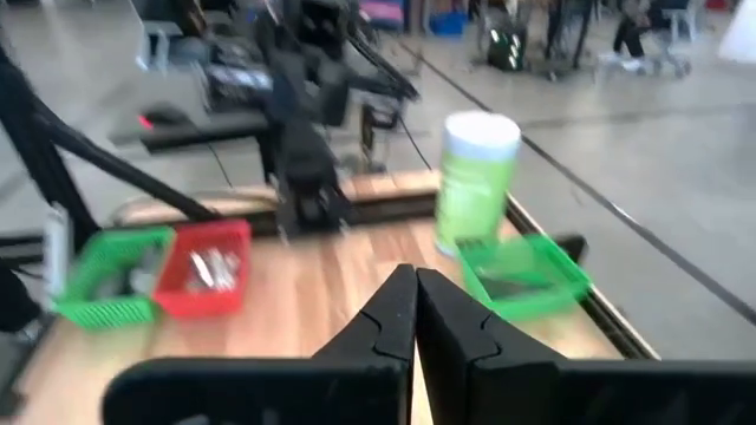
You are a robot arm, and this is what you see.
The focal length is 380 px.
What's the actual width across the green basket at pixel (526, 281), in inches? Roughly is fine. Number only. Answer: 6
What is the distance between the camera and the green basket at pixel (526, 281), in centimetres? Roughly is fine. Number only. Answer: 57
